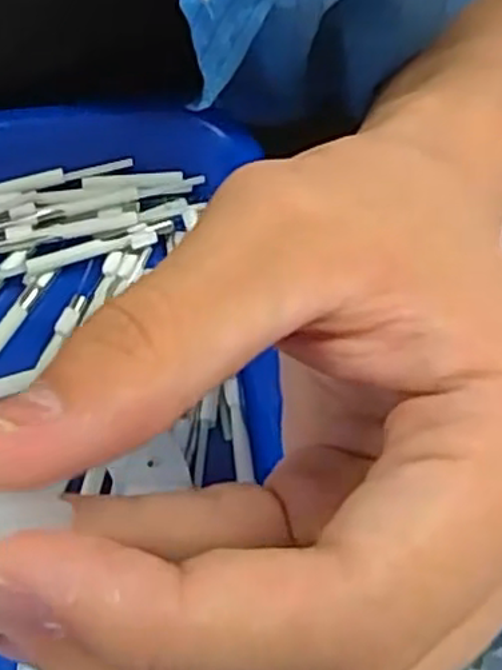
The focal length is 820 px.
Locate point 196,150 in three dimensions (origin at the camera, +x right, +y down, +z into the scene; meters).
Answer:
(-0.018, -0.060, 0.263)

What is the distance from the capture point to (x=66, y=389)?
4.26 inches

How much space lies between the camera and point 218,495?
0.161 m

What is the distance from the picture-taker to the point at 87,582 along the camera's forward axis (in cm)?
9.7

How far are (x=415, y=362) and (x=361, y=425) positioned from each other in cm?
4.0

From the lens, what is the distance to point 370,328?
133 millimetres

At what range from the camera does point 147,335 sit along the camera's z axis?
4.45 inches

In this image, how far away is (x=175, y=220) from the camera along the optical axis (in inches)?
10.27

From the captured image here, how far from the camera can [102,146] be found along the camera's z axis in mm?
264

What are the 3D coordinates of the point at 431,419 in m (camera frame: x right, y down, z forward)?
(0.026, 0.012, 0.124)

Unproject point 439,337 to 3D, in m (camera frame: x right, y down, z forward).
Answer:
(0.028, 0.000, 0.130)

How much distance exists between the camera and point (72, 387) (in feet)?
0.355

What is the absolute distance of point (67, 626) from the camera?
9.8 centimetres
